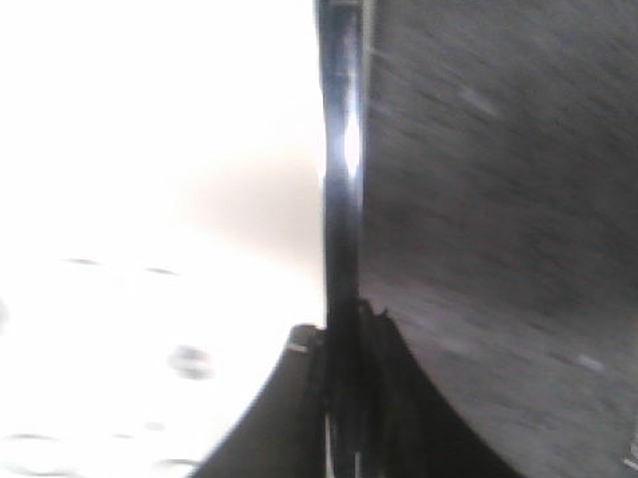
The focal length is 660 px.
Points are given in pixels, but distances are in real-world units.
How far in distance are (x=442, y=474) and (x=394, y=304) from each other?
0.12 meters

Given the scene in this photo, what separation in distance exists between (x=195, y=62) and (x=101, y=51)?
0.03 m

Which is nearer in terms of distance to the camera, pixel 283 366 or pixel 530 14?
pixel 283 366

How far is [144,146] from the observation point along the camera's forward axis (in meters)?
0.18

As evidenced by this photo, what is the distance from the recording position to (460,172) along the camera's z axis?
0.592 feet

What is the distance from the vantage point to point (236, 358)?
0.642 ft

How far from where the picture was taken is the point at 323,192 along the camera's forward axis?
0.18 meters

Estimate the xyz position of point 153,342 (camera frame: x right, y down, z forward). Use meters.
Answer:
(-0.048, 0.030, 0.196)

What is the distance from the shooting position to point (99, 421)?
7.98 inches

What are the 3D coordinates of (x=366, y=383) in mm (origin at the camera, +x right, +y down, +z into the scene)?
(7, 21, 96)

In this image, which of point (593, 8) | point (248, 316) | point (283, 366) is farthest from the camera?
point (248, 316)

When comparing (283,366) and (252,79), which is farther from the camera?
(252,79)

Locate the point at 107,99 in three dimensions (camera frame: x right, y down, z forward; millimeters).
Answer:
(-57, -38, 179)

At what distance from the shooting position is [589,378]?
0.19 m

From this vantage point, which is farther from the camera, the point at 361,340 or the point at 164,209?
the point at 164,209

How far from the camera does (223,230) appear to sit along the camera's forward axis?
0.19 m

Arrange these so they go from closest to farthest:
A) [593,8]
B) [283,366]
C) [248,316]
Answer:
1. [283,366]
2. [593,8]
3. [248,316]

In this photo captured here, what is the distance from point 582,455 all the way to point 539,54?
0.384ft

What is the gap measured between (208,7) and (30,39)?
4.9 cm

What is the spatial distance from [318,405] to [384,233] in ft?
0.34

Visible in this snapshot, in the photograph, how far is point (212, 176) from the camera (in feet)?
0.60

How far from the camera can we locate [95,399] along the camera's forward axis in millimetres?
201

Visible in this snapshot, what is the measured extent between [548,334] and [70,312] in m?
0.14
